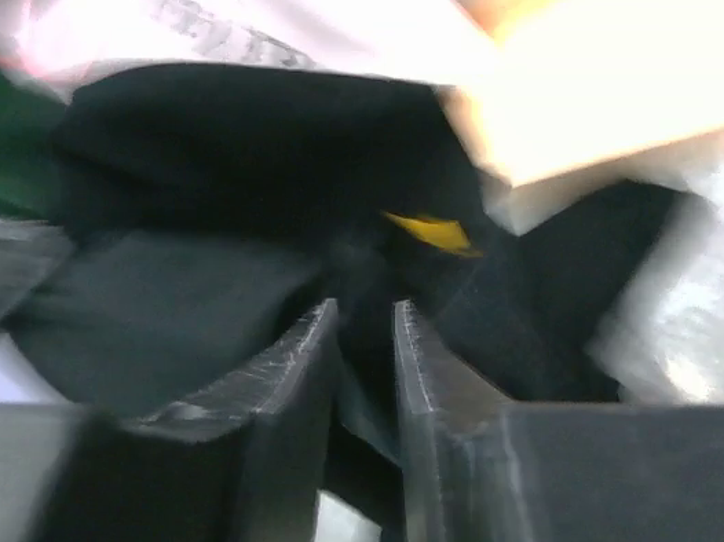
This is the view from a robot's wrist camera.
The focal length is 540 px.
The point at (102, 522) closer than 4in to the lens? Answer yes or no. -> Yes
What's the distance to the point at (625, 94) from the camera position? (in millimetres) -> Roughly 439mm
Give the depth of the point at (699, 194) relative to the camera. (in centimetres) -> Roughly 38.5cm
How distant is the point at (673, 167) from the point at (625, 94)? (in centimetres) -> Roughly 8.0cm
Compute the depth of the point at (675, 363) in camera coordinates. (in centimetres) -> Roughly 36.3cm
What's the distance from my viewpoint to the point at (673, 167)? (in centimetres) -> Roughly 40.2cm
